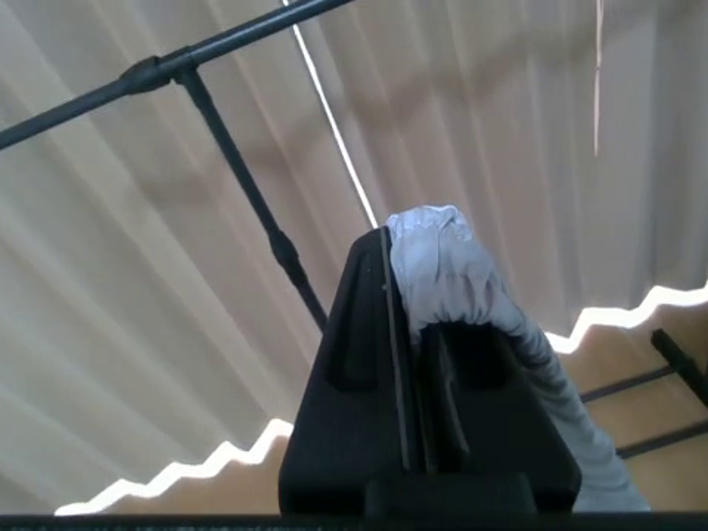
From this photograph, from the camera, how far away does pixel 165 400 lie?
48.67 inches

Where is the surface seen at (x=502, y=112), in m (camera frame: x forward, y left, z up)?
(0.901, -0.279, 0.289)

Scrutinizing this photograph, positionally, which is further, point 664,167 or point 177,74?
point 664,167

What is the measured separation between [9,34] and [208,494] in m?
1.200

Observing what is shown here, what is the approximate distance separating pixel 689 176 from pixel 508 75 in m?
0.532

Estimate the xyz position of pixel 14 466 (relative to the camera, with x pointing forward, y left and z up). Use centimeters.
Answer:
(130.5, 91.9, -54.5)

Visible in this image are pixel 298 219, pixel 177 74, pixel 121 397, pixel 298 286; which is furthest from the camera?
pixel 121 397

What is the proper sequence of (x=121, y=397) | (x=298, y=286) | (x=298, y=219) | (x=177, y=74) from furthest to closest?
(x=121, y=397) → (x=298, y=219) → (x=298, y=286) → (x=177, y=74)

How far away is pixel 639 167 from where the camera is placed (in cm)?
102.2

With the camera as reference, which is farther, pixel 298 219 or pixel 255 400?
pixel 255 400

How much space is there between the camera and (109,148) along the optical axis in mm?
822

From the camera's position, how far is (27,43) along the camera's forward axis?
2.338 ft

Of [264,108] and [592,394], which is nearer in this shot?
[264,108]

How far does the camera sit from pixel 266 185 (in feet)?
2.991

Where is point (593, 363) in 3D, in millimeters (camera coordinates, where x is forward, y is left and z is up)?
(1269, -639, -261)

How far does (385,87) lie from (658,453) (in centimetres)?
99.8

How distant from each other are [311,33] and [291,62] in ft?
0.187

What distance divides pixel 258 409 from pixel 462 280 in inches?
51.77

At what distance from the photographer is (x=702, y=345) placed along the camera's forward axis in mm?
1204

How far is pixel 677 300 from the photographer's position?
130.5cm

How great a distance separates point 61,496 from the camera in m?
1.426

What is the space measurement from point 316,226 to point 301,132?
0.206m

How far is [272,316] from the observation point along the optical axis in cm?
111.3
